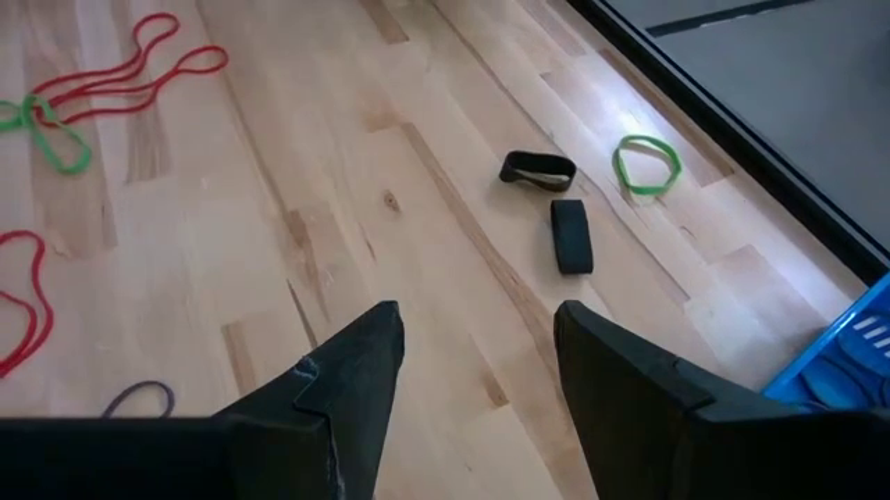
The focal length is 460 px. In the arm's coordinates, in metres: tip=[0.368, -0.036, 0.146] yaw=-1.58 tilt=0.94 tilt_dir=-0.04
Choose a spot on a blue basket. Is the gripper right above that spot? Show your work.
Blue basket: pixel (854, 340)
Where the gripper would land: (449, 442)
Gap right in the image ≈ 0.258 m
Gap up in the image ≈ 0.060 m
Image right, in the arm's axes = (cos(yaw), sin(yaw)) = (cos(-1.58), sin(-1.58)) = (-0.009, -1.000)
Image up, in the arm's axes = (-sin(yaw), cos(yaw)) = (1.000, -0.009)
Move = gap right × image right + gap up × image up = 0.258 × (-0.009, -1.000) + 0.060 × (1.000, -0.009) = (0.058, -0.259) m
Target = tip + move = (0.368, -0.036) + (0.058, -0.259) = (0.426, -0.295) m
Length of the move = √(0.058² + (-0.259)²) = 0.265 m
Lined up (within 0.02 m)? 0.265 ≥ 0.02, so no
